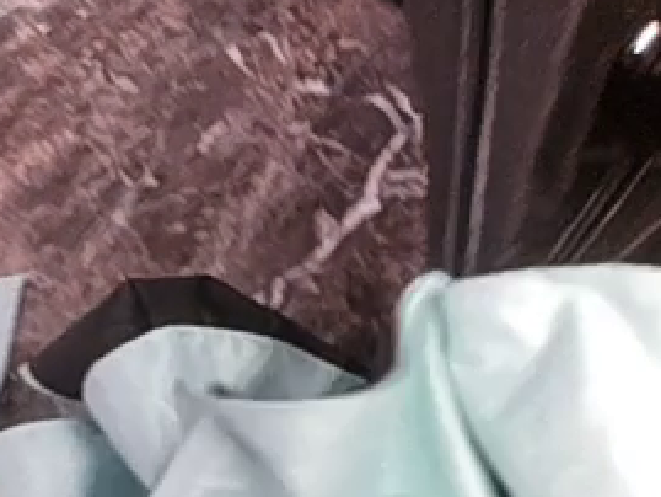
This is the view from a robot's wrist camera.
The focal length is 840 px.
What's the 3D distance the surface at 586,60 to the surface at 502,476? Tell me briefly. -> Around 0.061 m.
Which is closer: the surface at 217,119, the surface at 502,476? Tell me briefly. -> The surface at 502,476 is in front.
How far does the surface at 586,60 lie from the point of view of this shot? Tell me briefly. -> About 0.119 m from the camera.
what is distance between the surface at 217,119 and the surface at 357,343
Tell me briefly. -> Straight line: 0.124 m.
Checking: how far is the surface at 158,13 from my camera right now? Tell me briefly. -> I'd estimate 0.394 m.
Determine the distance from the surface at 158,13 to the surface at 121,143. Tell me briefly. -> I'd say 0.091 m.
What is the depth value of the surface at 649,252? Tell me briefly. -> Looks like 0.138 m.
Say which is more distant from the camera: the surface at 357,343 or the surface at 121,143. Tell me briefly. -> The surface at 121,143, it's more distant.
